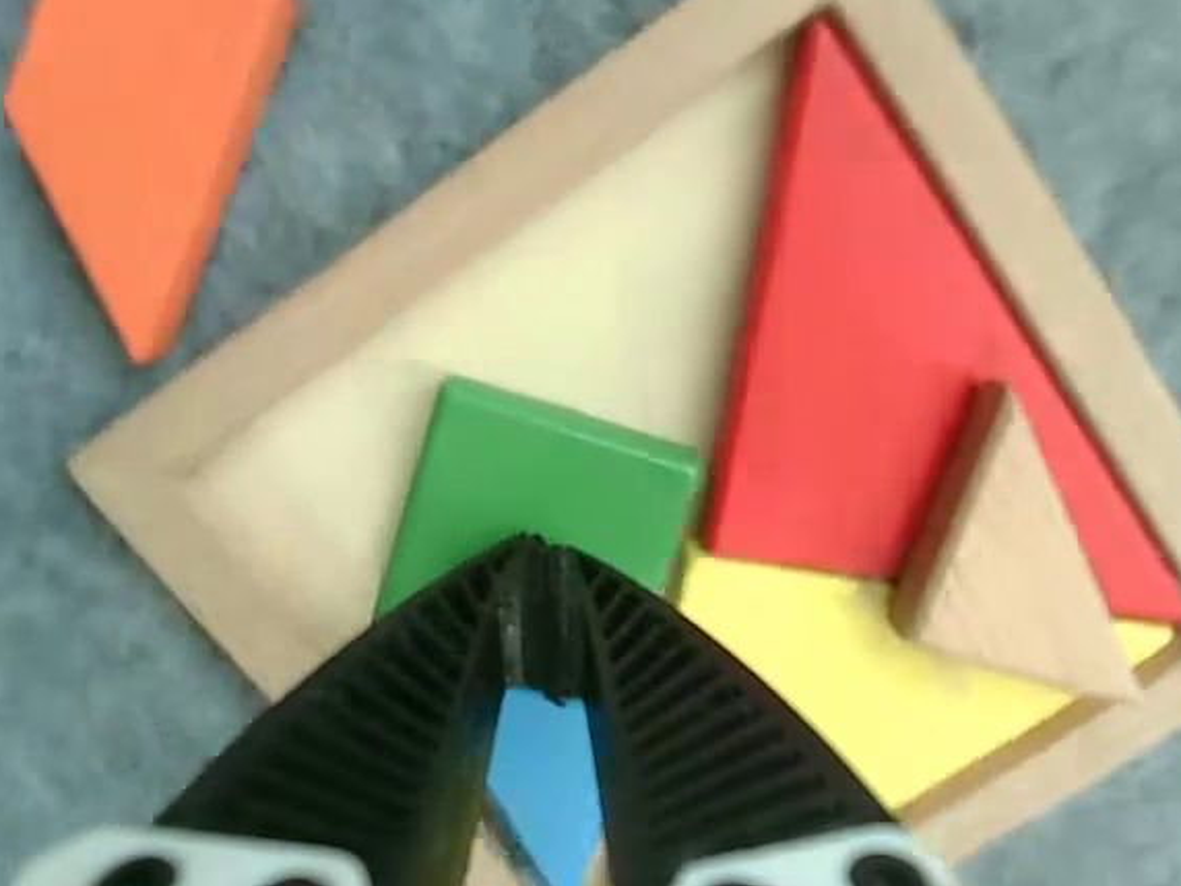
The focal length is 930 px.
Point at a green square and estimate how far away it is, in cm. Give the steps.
Position in the image: (544, 484)
Opposite edges: (407, 492), (673, 568)
Span in pixels = √((673 − 407)² + (568 − 492)²) = 277 px
Real span ≈ 3.5 cm
Depth = focal length × real span / span in pixels = 930 × 3.5 / 277 = 11.8 cm
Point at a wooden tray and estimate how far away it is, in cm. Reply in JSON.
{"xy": [440, 209], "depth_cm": 10.8}
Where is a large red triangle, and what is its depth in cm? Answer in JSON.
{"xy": [870, 312], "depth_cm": 11.2}
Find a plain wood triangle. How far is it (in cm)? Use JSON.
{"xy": [1008, 558], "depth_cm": 11.2}
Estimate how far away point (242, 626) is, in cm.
11.9
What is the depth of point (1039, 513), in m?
0.112
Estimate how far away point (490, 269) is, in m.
0.115
